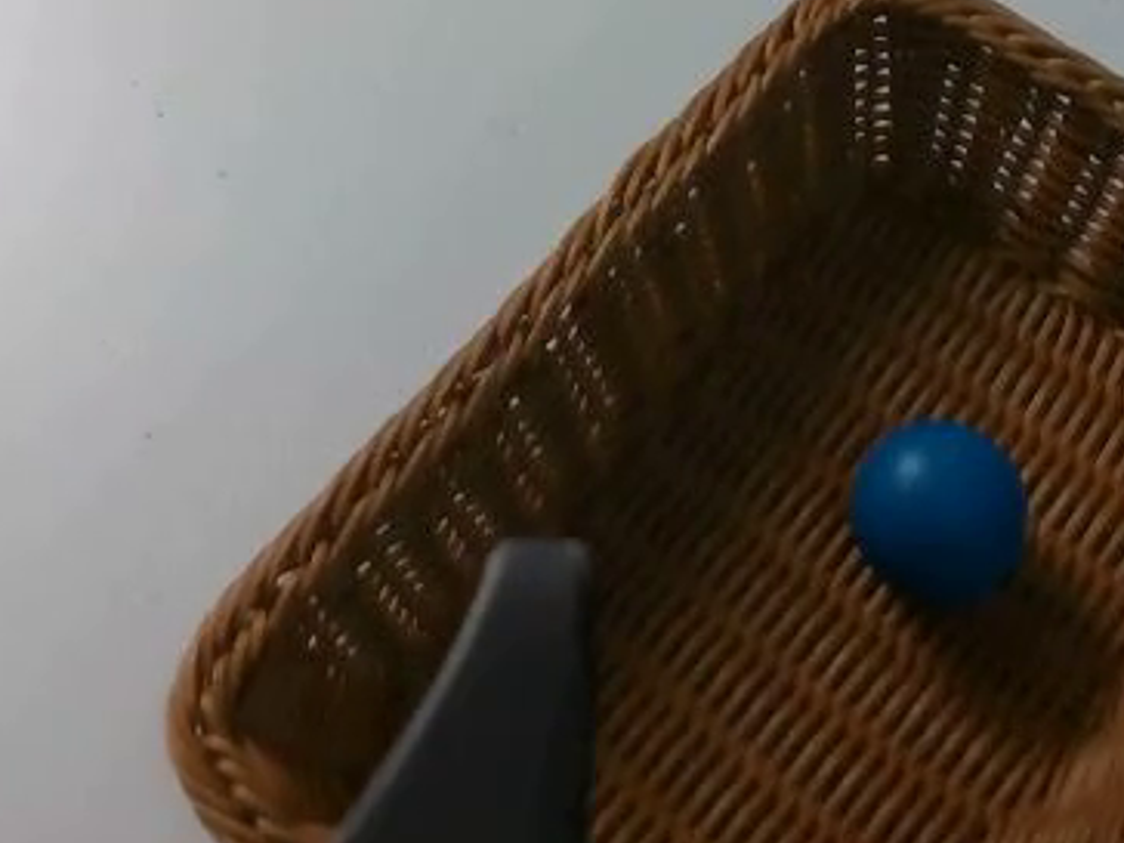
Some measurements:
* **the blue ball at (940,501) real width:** 4 centimetres
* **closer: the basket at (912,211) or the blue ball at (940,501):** the blue ball
